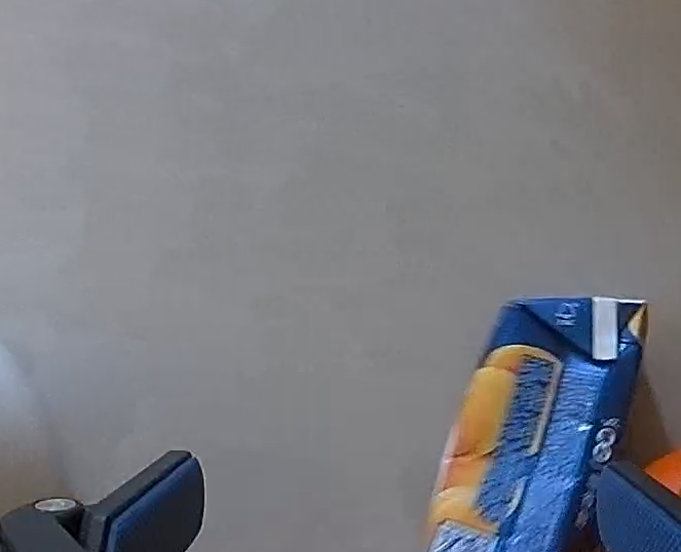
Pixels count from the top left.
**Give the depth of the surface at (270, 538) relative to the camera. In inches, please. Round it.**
10

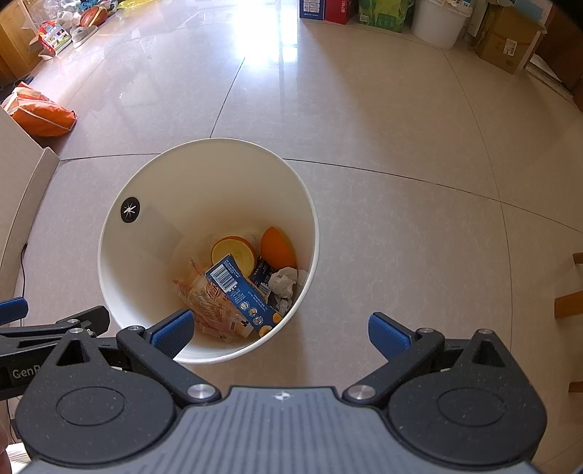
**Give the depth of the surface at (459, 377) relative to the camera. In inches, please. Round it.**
2

